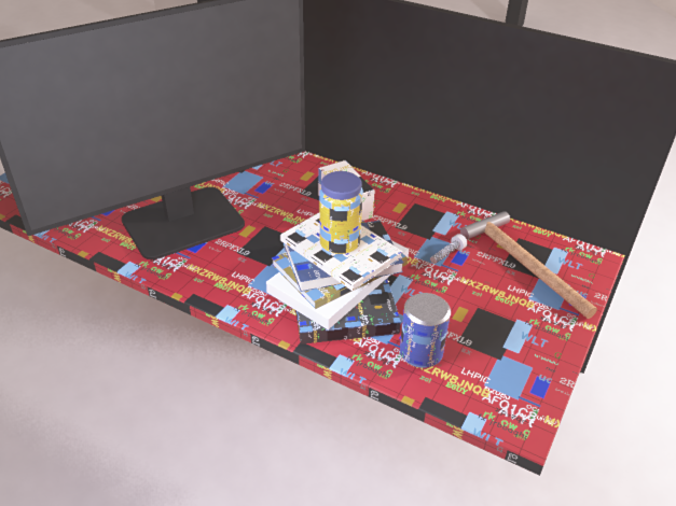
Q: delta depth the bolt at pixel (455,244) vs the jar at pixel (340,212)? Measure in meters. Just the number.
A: 0.24
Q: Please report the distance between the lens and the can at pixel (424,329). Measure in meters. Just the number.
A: 1.09
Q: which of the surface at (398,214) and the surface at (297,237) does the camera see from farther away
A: surface at (398,214)
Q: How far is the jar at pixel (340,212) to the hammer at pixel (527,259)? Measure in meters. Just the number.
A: 0.42
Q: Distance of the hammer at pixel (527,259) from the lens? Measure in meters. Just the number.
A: 1.33
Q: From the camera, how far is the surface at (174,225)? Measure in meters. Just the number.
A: 1.42
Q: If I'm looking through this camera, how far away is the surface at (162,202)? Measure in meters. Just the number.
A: 1.47
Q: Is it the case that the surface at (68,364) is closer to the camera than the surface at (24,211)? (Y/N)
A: N.
